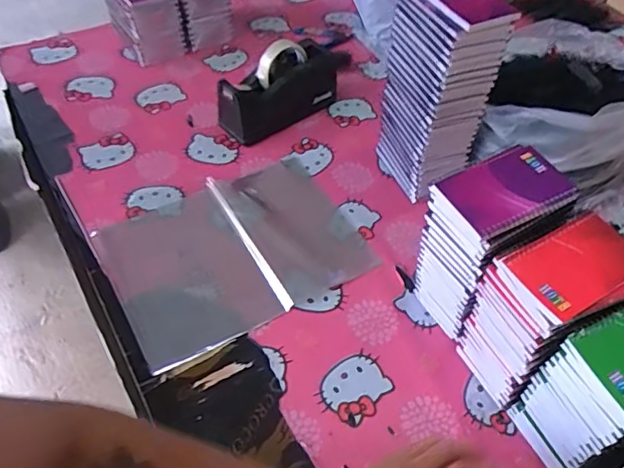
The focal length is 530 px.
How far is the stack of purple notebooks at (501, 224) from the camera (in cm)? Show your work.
Endpoints: (542, 156), (416, 297)
Actual size ≈ 22.2 cm
Apparent size = √((542 - 416)² + (297 - 156)²) = 189 px
Depth = focal length · actual size / apparent size = 530 · 22.2 / 189 = 62.3 cm
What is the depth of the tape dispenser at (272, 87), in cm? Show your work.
Endpoints: (218, 120), (337, 57)
Actual size ≈ 22.4 cm
Apparent size = √((337 - 218)² + (120 - 57)²) = 135 px
Depth = focal length · actual size / apparent size = 530 · 22.4 / 135 = 87.9 cm
